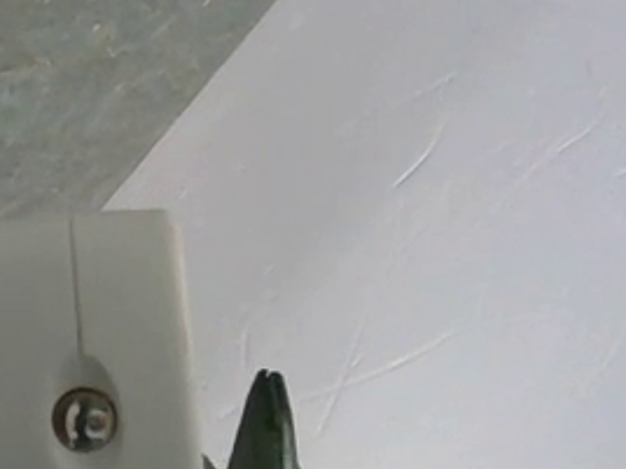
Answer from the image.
Input: How far into the scene is pixel (295, 369), counting from the camera? A rough figure will do.
Output: 84 cm
Input: Which of pixel (52, 10) or pixel (402, 442) is the shorter distance from the camera?
Output: Pixel (52, 10)
Input: Can you tell how far pixel (181, 171) is from the camera? A rough figure will do.
Output: 84 cm
Input: Let me know the depth of pixel (400, 57). A rough figure will do.
Output: 85 cm
Input: Tell me the distance from the viewpoint to pixel (31, 416). A rough figure will do.
Output: 8 cm
Input: the depth at pixel (185, 451)? A rough figure will do.
Output: 9 cm
